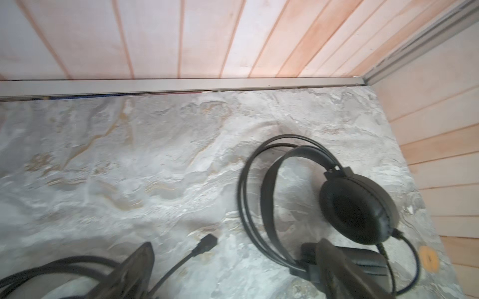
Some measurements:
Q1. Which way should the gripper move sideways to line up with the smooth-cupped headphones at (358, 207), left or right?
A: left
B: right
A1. B: right

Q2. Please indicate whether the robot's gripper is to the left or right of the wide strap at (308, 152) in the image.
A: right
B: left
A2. B: left

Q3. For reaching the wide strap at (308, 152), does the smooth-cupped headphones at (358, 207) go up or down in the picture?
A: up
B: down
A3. A: up

